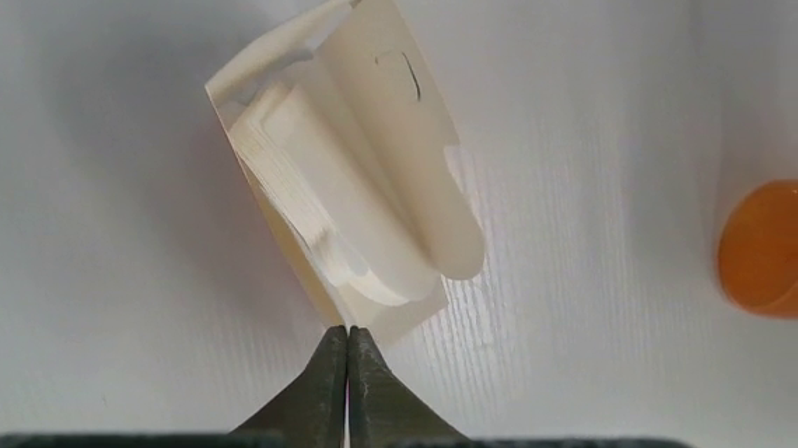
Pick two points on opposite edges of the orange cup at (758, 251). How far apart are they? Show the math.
True size ≈ 7.9 cm
Edges: (758, 189), (758, 314)
Size in pixels = 314 - 189 = 125 px
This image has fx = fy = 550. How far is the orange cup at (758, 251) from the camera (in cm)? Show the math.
Depth = focal length · true size / size in pixels = 550 · 7.9 / 125 = 34.8 cm
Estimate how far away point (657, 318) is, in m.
0.344
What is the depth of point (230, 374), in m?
0.273
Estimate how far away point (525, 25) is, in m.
0.284
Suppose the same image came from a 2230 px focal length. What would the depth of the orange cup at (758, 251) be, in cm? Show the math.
Depth = focal length · true size / size in pixels = 2230 · 7.9 / 125 = 140.9 cm
